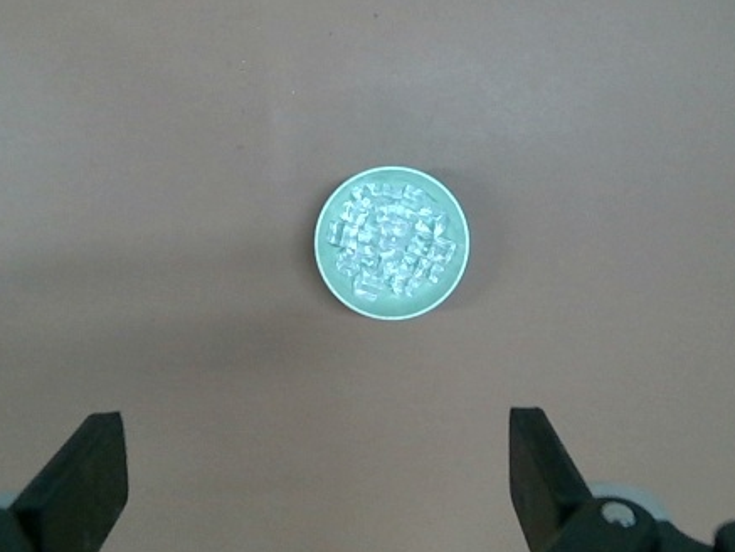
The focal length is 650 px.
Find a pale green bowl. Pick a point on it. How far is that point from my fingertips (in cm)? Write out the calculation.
Where the fingertips would meet: pixel (317, 421), depth ≈ 16.4 cm
Pale green bowl: pixel (392, 307), depth ≈ 58.9 cm
Forward = object depth − fingertip depth = 58.9 − 16.4 = 42.5 cm
Right of the fingertips ≈ 4.0 cm
Down from the fingertips ≈ 5.1 cm
Total distance = √(forward² + right² + down²) = √(42.5² + 4.0² + 5.1²) = 43.0 cm
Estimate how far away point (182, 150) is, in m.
0.620
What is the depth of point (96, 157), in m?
0.622
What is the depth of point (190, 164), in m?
0.620
